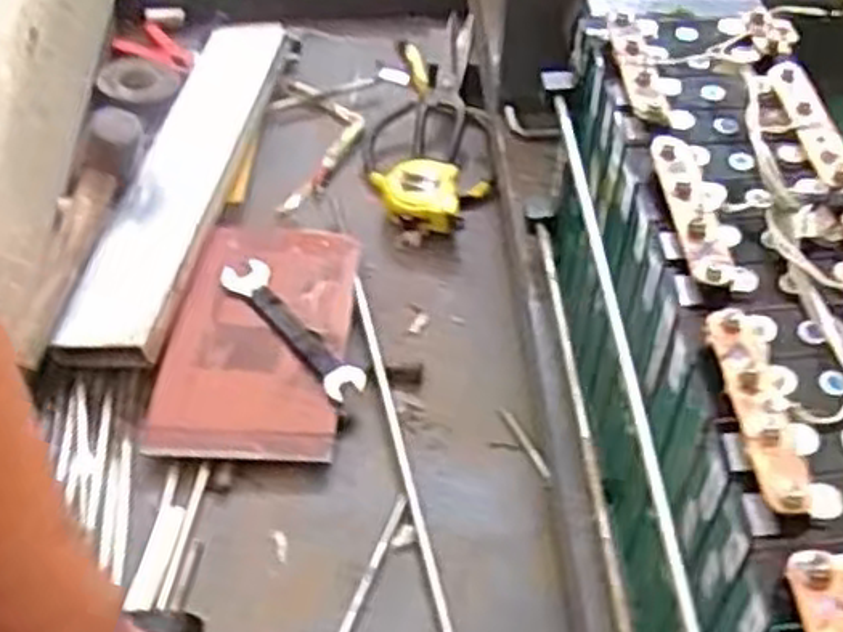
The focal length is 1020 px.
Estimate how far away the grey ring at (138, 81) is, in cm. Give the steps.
Edge pixels: (98, 72), (176, 93)
Physical span ≈ 8.0 cm
Span in pixels = √((176 - 98)² + (93 - 72)²) = 81 px
Depth = focal length · physical span / span in pixels = 1020 · 8.0 / 81 = 100.7 cm
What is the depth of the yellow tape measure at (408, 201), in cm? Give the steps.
Edge pixels: (367, 179), (458, 179)
Physical span ≈ 8.3 cm
Span in pixels = 458 - 367 = 91 px
Depth = focal length · physical span / span in pixels = 1020 · 8.3 / 91 = 93.0 cm
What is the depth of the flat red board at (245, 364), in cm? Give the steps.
Edge pixels: (248, 226), (248, 460)
Physical span ≈ 18.6 cm
Span in pixels = 460 - 226 = 234 px
Depth = focal length · physical span / span in pixels = 1020 · 18.6 / 234 = 81.1 cm
